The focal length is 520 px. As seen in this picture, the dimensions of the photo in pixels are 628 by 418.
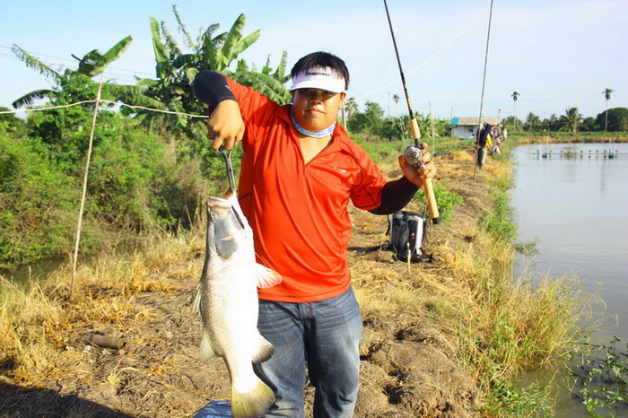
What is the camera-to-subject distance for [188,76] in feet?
44.7

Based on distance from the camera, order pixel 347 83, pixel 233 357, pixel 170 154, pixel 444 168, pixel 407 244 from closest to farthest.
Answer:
pixel 233 357 < pixel 347 83 < pixel 407 244 < pixel 170 154 < pixel 444 168

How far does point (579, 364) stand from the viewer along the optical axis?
580 cm

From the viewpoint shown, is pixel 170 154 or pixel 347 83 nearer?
pixel 347 83

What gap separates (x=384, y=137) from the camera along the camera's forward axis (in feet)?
170

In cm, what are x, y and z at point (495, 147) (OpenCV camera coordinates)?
(1011, -342, 2883)

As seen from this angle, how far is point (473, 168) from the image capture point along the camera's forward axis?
919 inches

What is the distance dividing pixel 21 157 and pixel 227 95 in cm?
923

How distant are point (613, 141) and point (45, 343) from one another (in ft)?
268

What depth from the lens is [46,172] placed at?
10250mm

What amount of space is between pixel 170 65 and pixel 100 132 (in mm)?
3885

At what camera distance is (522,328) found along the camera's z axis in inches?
229

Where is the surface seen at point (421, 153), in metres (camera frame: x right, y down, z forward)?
(0.54, -0.28, 2.60)

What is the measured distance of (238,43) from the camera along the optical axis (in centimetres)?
1436

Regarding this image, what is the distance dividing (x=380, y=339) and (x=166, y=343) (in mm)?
2057

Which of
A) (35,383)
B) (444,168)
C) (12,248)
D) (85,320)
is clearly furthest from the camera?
(444,168)

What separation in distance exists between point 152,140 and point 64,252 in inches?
155

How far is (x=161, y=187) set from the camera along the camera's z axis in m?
13.2

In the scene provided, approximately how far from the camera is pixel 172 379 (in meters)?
4.11

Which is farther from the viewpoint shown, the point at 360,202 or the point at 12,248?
the point at 12,248

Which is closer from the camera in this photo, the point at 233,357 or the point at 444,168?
the point at 233,357

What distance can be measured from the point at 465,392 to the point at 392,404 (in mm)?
681

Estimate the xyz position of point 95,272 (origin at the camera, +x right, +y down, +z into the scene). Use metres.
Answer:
(-2.91, 0.84, 6.89)
